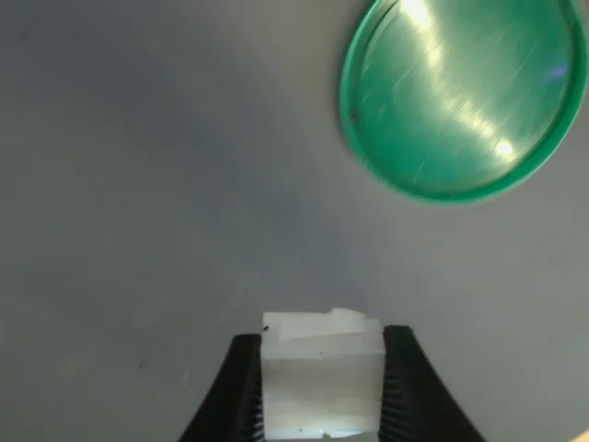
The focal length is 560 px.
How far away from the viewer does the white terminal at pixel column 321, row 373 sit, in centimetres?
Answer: 11.1 cm
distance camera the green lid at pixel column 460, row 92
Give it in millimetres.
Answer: 205 mm
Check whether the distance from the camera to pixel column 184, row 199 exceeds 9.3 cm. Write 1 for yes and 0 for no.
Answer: 1
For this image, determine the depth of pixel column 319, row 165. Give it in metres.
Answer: 0.215 m
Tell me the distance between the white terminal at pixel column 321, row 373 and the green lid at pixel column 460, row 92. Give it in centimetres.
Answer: 13.3 cm
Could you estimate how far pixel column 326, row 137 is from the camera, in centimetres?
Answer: 21.1 cm
